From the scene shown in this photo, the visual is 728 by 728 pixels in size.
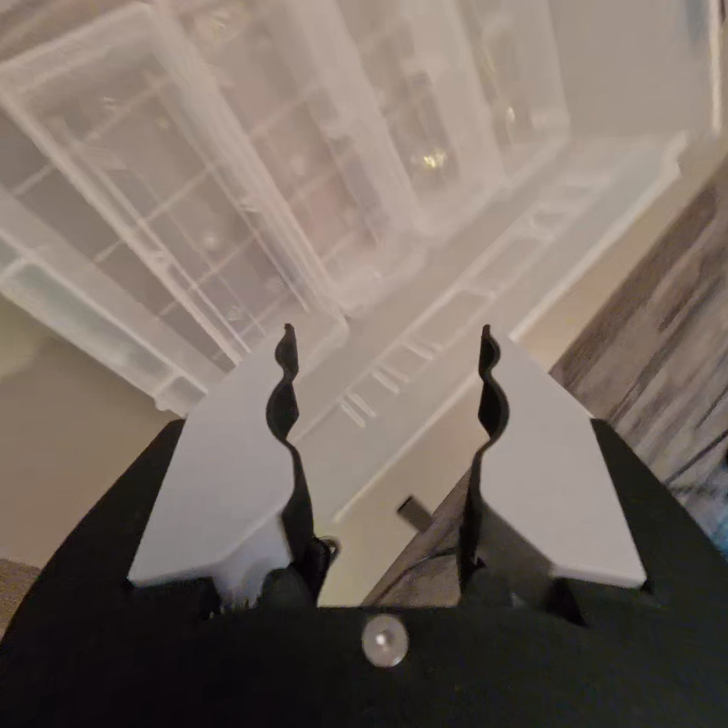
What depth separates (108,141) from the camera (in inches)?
6.97

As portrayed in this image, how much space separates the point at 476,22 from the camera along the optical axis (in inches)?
8.68

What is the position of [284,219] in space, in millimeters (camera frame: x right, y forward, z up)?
(-42, 218, 78)

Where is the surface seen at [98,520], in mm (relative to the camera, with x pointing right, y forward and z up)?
(-45, 71, -27)

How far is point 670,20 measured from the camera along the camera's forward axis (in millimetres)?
179

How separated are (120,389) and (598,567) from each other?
221 mm

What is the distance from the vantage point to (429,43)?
215 mm

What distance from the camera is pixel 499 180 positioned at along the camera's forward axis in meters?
0.243

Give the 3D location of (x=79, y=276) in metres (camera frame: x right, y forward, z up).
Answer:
(-0.124, 0.183, 0.038)

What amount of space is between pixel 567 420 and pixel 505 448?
19mm

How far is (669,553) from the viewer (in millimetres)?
60

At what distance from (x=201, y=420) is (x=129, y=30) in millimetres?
176

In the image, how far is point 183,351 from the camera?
202 millimetres

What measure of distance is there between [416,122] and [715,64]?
0.145m

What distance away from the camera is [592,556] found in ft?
0.198

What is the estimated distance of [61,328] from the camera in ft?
0.495

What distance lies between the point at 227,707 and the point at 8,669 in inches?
1.20
